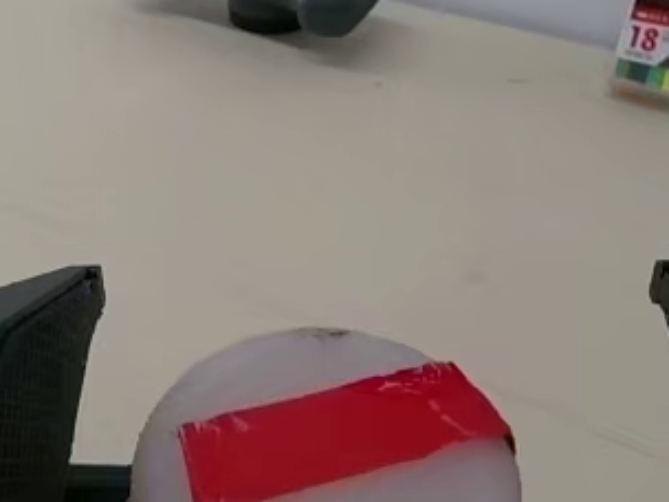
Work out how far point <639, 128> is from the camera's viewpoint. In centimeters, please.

Estimated at 56.5 centimeters.

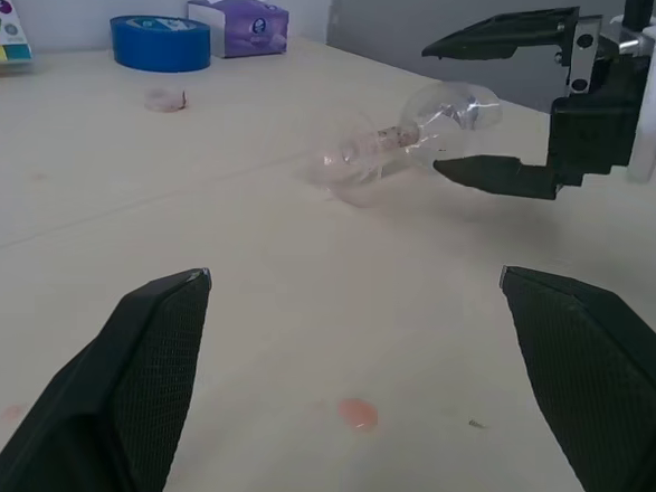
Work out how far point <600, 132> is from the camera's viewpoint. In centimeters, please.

Estimated at 21.3 centimeters.

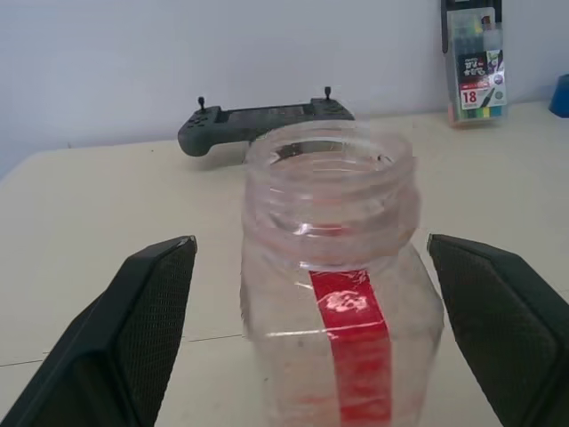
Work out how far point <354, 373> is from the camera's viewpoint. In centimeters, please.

Estimated at 9.3 centimeters.

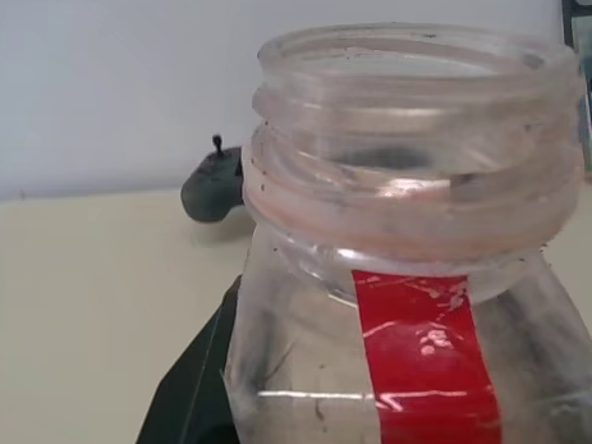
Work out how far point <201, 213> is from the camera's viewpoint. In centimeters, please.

Estimated at 40.5 centimeters.

